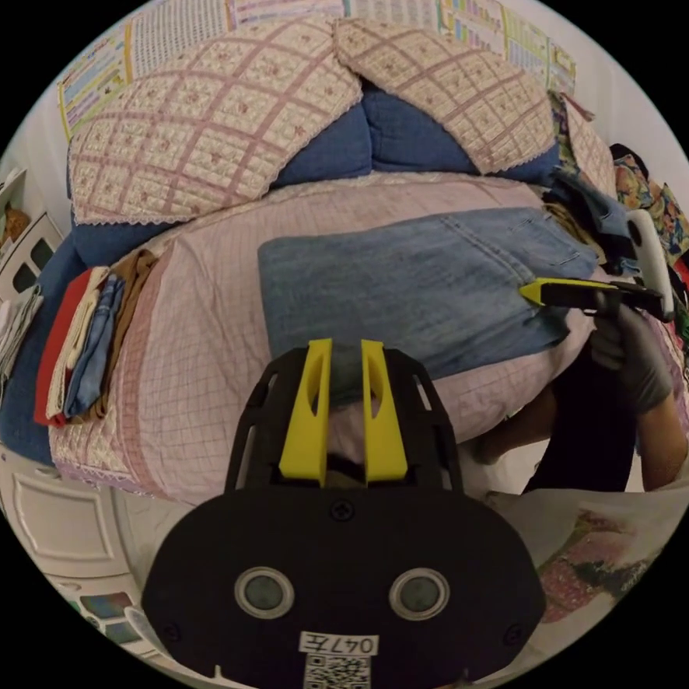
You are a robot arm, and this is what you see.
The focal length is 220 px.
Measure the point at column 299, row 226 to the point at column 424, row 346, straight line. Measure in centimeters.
43.8 centimeters.

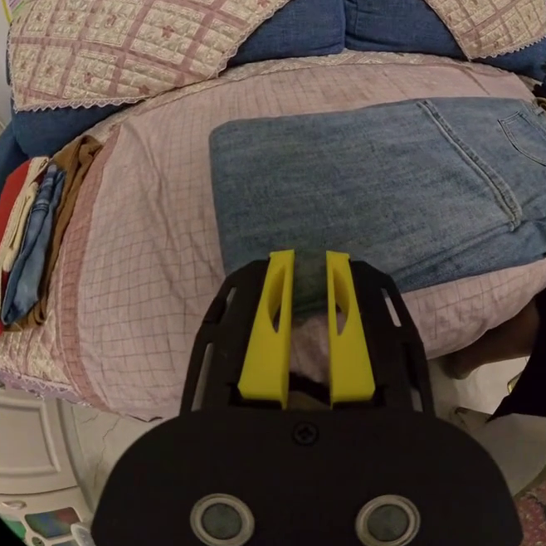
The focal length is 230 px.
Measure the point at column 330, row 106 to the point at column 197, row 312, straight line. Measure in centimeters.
47.6 centimeters.

